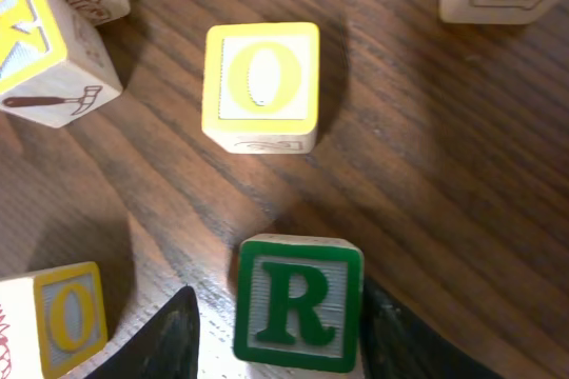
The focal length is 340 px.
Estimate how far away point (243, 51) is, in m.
0.089
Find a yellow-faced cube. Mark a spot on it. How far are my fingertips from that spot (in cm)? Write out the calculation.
Where the fingertips would meet: at (267, 313), depth ~ 9.5 cm
Yellow-faced cube: at (261, 66), depth ~ 8.9 cm
Ahead = object depth - fingertip depth = 8.9 - 9.5 = -0.6 cm
Right of the fingertips ~ -0.2 cm
Down from the fingertips ~ -6.6 cm
Straight-line distance = sqrt(ahead**2 + right**2 + down**2) = sqrt((-0.6)**2 + (-0.2)**2 + (-6.6)**2) = 6.6 cm
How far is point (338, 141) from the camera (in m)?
0.114
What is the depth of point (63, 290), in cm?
10.1
